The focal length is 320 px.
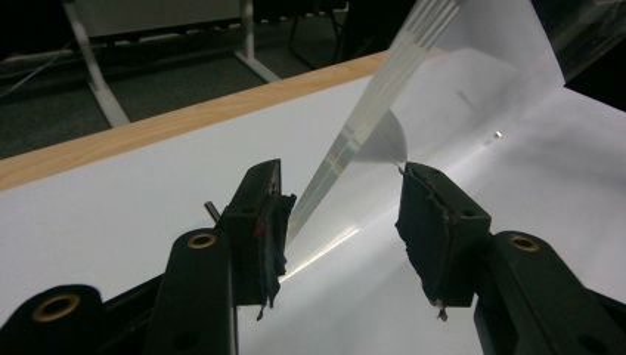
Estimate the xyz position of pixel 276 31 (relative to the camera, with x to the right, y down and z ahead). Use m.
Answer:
(-0.254, -1.062, 2.337)

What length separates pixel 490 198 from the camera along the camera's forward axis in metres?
0.291

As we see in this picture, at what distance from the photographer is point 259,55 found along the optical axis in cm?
199.8

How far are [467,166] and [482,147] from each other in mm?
47

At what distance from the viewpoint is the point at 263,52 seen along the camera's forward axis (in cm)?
204.5

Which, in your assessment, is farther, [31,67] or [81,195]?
[31,67]

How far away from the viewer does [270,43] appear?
7.109 feet

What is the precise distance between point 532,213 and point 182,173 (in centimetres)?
31.0

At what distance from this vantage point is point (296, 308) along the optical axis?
7.82 inches

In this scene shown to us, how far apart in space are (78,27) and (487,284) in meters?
1.644

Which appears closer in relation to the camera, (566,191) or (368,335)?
(368,335)

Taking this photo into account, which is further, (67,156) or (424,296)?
(67,156)

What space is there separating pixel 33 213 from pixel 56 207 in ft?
0.047

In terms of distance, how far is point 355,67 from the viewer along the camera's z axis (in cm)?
51.1

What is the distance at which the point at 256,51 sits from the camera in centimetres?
204.0

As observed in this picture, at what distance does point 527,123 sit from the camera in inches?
15.80

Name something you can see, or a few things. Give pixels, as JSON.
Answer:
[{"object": "clear acrylic stand", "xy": [414, 82]}]

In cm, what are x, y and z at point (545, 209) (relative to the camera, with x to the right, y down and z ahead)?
(21.3, 2.9, 28.8)
